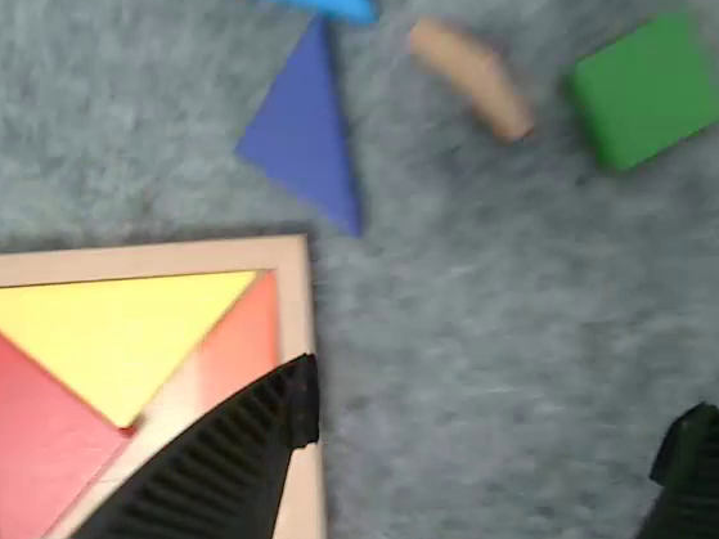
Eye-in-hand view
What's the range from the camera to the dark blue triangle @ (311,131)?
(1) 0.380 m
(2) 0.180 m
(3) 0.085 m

2

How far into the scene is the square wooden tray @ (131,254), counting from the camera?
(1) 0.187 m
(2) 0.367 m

1

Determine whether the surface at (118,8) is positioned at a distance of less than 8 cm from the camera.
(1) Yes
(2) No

2

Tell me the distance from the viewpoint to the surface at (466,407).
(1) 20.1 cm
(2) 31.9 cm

1

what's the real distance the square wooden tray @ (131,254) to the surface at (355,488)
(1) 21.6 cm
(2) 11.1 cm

2

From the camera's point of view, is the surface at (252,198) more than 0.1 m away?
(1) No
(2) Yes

2

